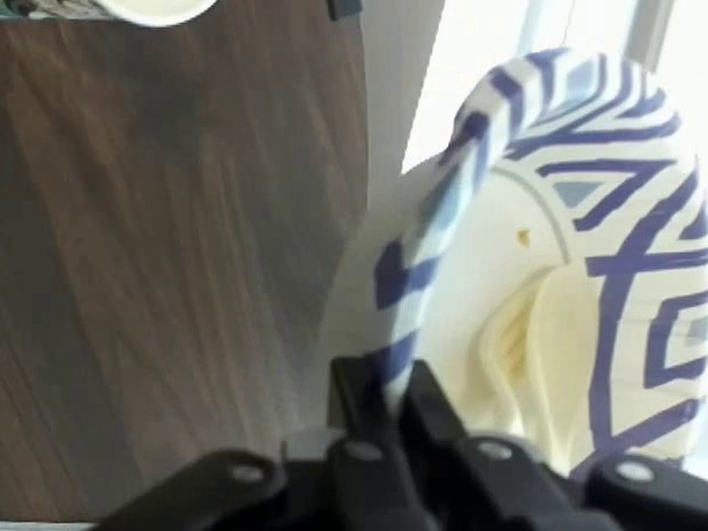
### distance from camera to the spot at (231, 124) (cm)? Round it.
47 centimetres

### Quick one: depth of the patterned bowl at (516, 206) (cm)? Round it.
22 centimetres

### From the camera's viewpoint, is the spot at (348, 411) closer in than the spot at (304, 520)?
No

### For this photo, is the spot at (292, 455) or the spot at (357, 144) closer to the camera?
The spot at (292, 455)

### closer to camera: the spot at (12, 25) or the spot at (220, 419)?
The spot at (12, 25)

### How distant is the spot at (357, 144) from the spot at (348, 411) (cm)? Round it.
42 centimetres

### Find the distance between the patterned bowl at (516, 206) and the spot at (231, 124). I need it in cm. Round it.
28 centimetres

